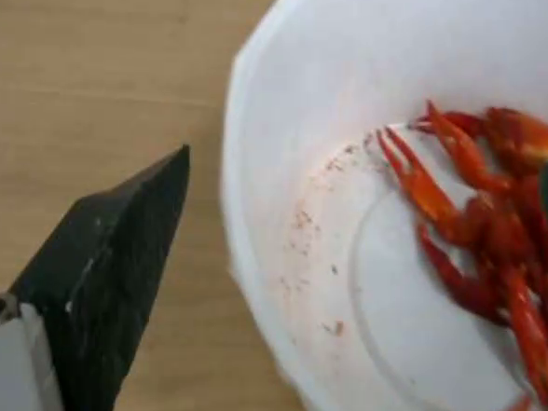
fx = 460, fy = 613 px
| the spot at pixel 52,361 distance to camera | 84 millimeters |
| the spot at pixel 191,238 camera depth | 283 millimeters |
| distance from the spot at pixel 52,361 to the spot at pixel 191,238 | 199 millimeters |
| the spot at pixel 533,215–the spot at pixel 515,9 distance | 92 millimeters |
| lens-to-spot at pixel 515,9 distance | 250 millimeters |
| the spot at pixel 546,299 z distance from camera | 211 millimeters |
